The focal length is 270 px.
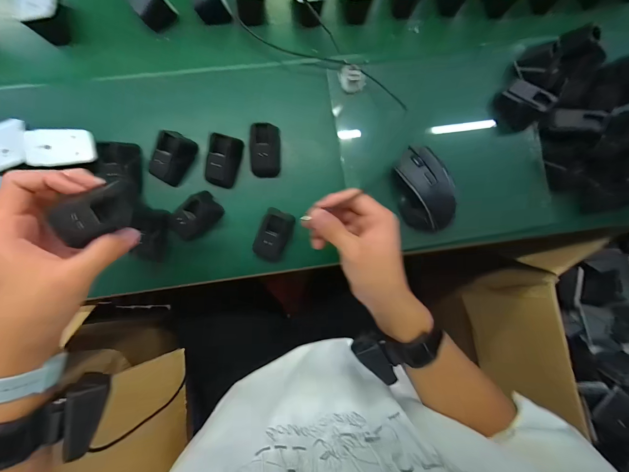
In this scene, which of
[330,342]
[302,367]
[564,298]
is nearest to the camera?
[302,367]

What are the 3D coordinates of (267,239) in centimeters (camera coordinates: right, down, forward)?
(-6.3, 0.4, 37.1)

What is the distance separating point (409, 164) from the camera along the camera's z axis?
372mm

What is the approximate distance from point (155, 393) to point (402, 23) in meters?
0.66

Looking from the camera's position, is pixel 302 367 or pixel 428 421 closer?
pixel 428 421

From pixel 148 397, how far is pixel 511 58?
0.72 m

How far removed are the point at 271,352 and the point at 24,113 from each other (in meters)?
0.53

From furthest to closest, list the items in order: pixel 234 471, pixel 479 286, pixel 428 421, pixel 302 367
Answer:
pixel 479 286 > pixel 302 367 > pixel 428 421 > pixel 234 471

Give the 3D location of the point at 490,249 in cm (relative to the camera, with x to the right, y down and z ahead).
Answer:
(36.5, 2.8, 56.6)

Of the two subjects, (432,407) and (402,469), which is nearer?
(402,469)

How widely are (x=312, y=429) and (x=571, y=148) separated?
1.722 feet

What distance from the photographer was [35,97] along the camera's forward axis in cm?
39.1

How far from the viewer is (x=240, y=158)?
1.261 ft

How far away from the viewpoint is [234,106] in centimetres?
43.4

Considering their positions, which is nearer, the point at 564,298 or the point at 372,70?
the point at 372,70

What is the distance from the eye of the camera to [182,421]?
1.366 ft

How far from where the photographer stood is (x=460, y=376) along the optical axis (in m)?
0.31

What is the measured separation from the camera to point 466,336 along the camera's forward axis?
24.07 inches

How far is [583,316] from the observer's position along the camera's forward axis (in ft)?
1.51

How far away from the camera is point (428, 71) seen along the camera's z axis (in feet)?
1.42

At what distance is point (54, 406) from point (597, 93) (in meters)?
0.76

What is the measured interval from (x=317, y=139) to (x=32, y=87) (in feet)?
1.33

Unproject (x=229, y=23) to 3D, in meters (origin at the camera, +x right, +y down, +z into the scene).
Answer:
(-0.123, -0.309, 0.397)
